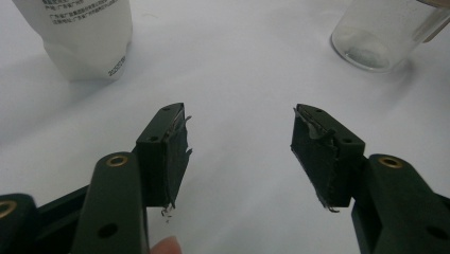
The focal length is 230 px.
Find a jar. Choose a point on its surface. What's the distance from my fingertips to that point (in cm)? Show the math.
Where the fingertips would meet: pixel (235, 117), depth ≈ 10.8 cm
Jar: pixel (382, 32), depth ≈ 21.6 cm
Forward = object depth - fingertip depth = 21.6 - 10.8 = 10.8 cm
Right of the fingertips ≈ 14.4 cm
Down from the fingertips ≈ -8.5 cm
Total distance = sqrt(forward^2 + right^2 + down^2) = sqrt(10.8^2 + 14.4^2 + (-8.5)^2) = 19.9 cm
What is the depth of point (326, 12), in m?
0.310
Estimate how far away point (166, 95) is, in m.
0.178
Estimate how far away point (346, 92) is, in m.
0.223
